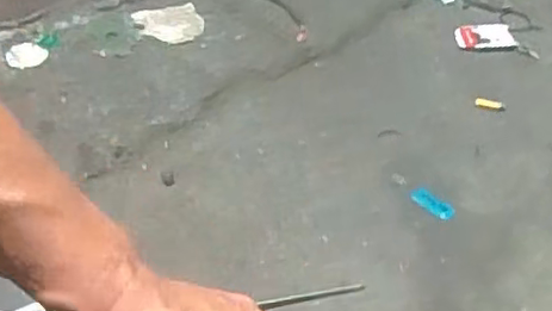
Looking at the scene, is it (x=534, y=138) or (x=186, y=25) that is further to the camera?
(x=186, y=25)

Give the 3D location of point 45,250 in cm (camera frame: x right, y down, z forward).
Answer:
(-9.4, 3.9, 29.3)

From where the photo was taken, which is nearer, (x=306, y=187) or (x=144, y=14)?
(x=306, y=187)

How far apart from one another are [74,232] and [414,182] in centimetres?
62.0

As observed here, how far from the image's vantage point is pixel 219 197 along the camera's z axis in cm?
83.9

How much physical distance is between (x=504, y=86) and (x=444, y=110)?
98 mm

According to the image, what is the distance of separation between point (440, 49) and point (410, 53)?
4.4cm

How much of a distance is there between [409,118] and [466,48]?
166mm

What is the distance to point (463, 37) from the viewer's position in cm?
102.8

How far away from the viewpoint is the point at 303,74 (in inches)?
38.91

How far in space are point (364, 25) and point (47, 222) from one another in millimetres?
802

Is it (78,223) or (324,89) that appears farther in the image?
(324,89)

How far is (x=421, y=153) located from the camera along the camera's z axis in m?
0.894

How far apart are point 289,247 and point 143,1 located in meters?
0.445

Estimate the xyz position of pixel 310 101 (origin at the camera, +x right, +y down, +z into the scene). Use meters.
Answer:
(0.045, -0.070, 0.956)

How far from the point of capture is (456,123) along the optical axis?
0.928 metres

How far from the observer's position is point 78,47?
97.4 centimetres

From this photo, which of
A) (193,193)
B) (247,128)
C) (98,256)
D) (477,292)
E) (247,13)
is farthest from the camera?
(247,13)

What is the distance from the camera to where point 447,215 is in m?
0.844

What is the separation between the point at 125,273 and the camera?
0.312 meters

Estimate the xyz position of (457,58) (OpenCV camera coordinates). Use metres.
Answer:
(0.249, -0.132, 1.009)

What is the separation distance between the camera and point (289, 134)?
3.029ft

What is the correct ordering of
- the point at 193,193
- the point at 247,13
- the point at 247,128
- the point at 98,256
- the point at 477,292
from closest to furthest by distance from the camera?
the point at 98,256 → the point at 477,292 → the point at 193,193 → the point at 247,128 → the point at 247,13
